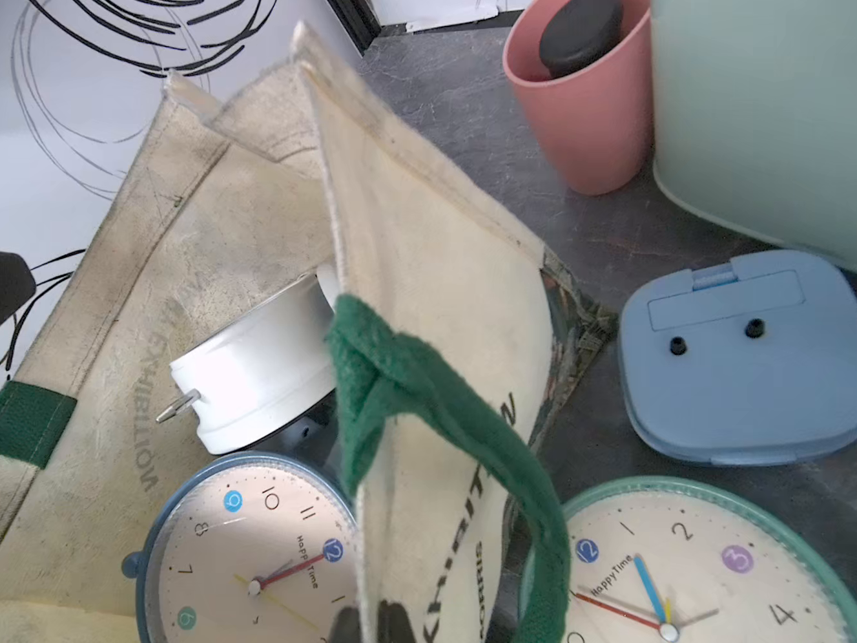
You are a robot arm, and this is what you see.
sideways + vertical offset from gripper axis to the pink cup
(Unit: cm) Digits only. Use signs: + is right and down.

+12.0, -10.5

If you want to line up with the clock at (241, 571), is it a left or a right move?

left

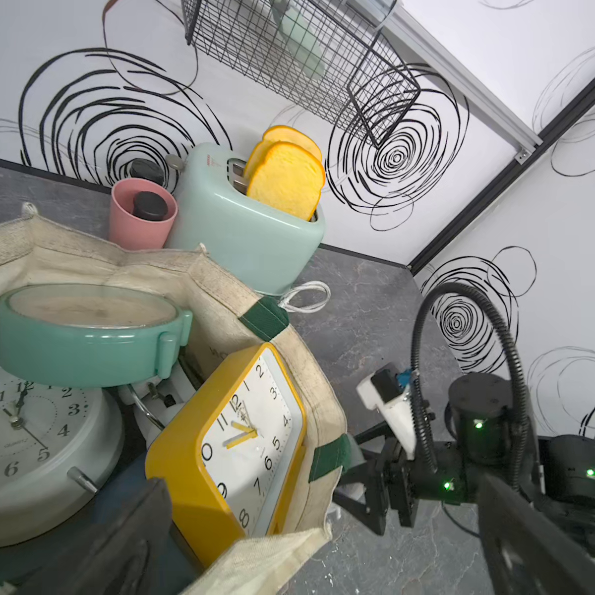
sideways + vertical offset from gripper axis to the canvas bag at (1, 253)
(Unit: cm) Digits only. Positive means right and down.

-20.0, -2.0

If you want to line up with the mint-green round clock at (81, 335), is it a left or a right move?

left

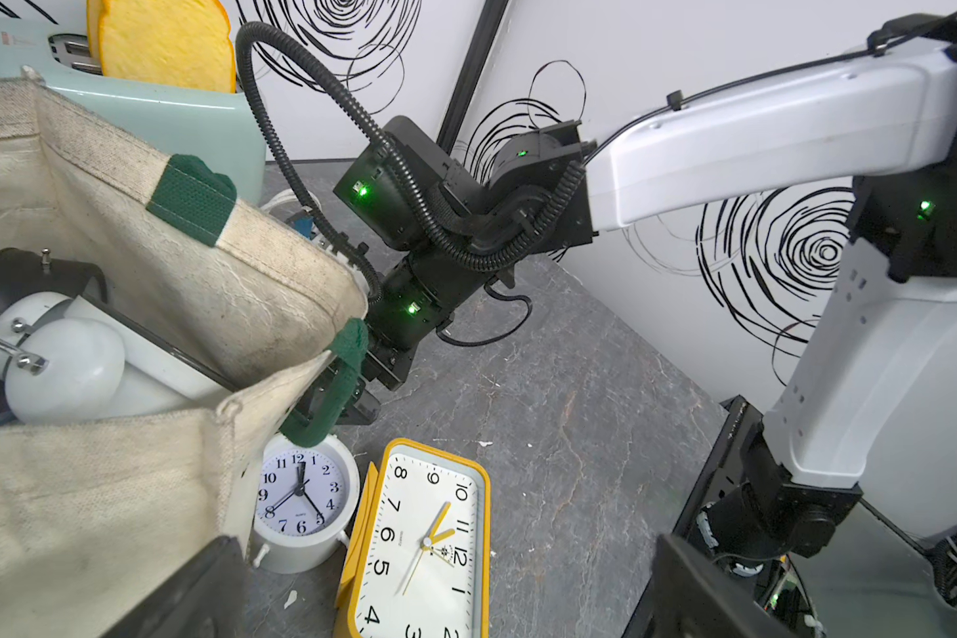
sideways + vertical offset from gripper axis to the toaster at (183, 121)
(Unit: cm) Digits only. Count right and down as positive.

-24.3, -4.5

If you want to line up with the clock at (410, 623), is it a left or a right move?

left

